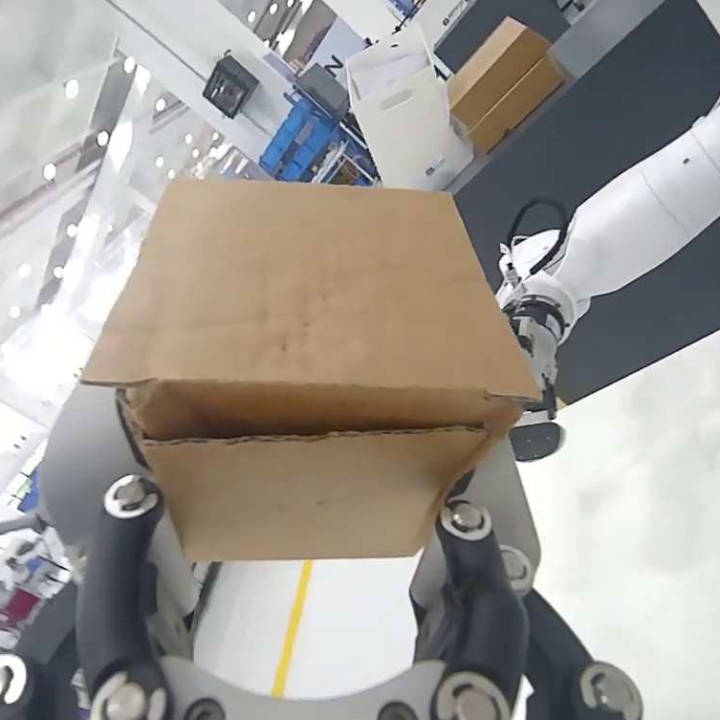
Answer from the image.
Should the camera pan right to bring the brown cardboard carton seen at x=513, y=49 to the centre of the shot?
Yes
Would cropping away the left half of this picture keep the brown cardboard carton seen at x=513, y=49 in view?
Yes
